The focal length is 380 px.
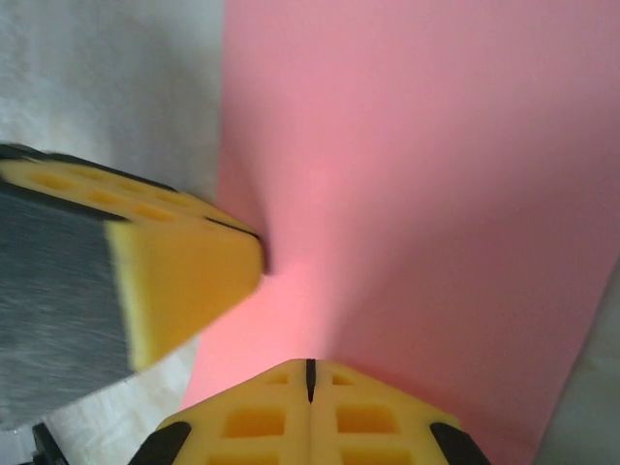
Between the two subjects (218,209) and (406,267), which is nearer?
(406,267)

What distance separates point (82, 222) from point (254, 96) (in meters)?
0.052

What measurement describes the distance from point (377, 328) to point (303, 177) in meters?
0.040

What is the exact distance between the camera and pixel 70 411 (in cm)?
31.9

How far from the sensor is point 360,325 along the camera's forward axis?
0.296 feet

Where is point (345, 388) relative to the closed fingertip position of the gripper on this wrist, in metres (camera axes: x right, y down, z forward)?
(0.006, -0.005, -0.019)

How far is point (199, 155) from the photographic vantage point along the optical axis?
0.122 metres

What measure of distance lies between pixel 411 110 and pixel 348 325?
2.01 inches

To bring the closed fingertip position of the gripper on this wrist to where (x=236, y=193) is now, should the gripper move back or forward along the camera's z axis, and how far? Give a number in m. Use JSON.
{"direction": "forward", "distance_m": 0.019}

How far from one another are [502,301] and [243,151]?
7.5cm

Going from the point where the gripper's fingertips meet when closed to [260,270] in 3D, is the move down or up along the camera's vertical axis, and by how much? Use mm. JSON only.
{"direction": "up", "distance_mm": 26}

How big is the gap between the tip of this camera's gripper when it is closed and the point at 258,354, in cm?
3.2

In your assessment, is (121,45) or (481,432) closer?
(481,432)

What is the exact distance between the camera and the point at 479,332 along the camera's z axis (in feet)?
0.234

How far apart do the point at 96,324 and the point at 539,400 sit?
0.090 m

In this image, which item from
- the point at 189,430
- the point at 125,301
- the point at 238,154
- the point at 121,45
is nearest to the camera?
the point at 189,430

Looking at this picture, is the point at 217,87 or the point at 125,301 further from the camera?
the point at 217,87

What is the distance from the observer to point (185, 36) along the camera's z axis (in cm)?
11.5

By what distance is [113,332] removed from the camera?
3.33 inches

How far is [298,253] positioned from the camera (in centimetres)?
10.0

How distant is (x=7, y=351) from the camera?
8.1 centimetres

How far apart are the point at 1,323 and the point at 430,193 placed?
92mm

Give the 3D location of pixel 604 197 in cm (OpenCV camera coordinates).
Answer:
(4.3, -0.6, 5.5)

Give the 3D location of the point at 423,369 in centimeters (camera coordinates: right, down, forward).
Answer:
(2.4, 2.8, 8.1)

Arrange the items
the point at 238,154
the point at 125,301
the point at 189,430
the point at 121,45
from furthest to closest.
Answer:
1. the point at 121,45
2. the point at 238,154
3. the point at 125,301
4. the point at 189,430

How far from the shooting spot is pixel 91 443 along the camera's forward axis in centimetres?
29.2

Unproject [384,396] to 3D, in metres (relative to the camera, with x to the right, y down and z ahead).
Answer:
(0.014, 0.030, 0.072)
